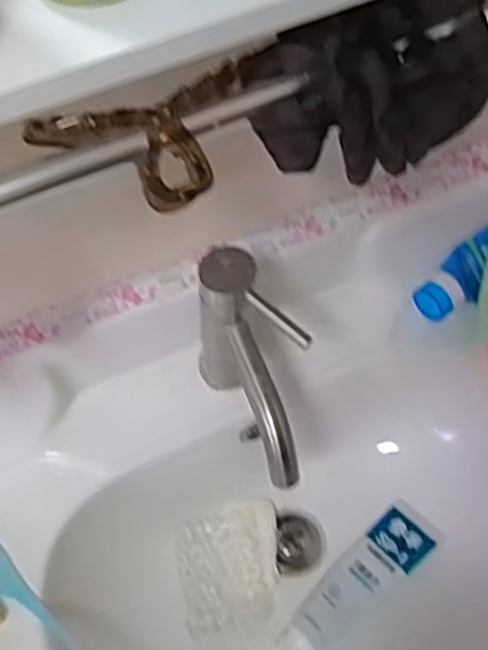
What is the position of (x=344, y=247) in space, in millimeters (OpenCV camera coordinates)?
(95, -74, 717)

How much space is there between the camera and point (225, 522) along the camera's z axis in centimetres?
77.7

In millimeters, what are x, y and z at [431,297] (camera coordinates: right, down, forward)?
(180, -27, 732)

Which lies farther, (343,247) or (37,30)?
(343,247)

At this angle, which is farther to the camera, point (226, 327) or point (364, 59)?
point (226, 327)

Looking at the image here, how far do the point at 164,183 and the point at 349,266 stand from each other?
0.380 m

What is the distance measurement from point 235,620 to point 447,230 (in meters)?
0.433

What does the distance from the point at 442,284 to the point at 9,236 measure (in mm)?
408

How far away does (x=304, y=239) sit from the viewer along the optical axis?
2.303 feet

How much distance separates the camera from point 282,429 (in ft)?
1.894

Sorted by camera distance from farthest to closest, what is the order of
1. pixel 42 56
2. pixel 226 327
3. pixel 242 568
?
pixel 242 568 > pixel 226 327 > pixel 42 56

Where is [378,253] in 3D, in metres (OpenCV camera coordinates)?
(0.130, -0.069, 0.728)

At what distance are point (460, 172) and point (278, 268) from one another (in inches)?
7.95

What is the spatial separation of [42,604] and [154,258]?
30.5 centimetres

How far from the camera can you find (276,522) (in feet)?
2.556

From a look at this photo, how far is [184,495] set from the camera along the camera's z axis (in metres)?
0.767

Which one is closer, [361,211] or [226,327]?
[226,327]

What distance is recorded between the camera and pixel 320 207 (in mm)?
696

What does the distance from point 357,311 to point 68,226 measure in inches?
11.56

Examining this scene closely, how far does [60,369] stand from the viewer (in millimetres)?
664

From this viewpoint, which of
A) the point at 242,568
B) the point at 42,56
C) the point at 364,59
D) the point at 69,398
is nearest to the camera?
the point at 42,56

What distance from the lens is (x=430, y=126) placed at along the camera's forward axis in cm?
39.9

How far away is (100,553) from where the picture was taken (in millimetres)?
691
